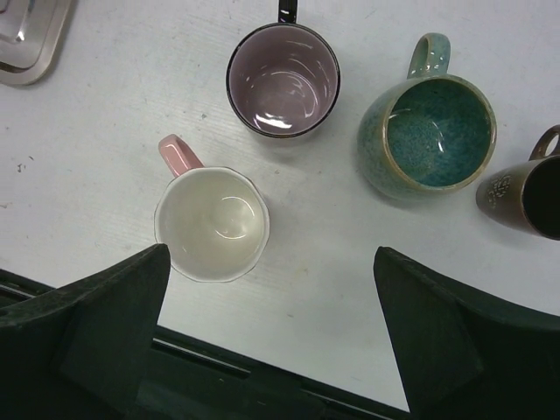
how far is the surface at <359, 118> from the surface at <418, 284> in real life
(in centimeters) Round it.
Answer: Around 28 centimetres, point to point.
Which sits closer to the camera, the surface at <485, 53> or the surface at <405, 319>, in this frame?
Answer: The surface at <405, 319> is closer.
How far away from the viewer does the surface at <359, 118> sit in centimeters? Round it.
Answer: Its depth is about 35 centimetres.
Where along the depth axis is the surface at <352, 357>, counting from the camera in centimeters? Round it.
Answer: I'd say 36 centimetres.
